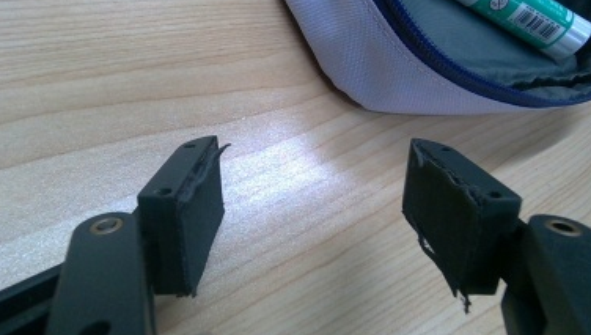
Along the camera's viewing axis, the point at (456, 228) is 78 mm out.
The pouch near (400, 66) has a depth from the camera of 118 mm.
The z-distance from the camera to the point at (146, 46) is 121 mm.
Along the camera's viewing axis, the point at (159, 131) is 109 mm out.
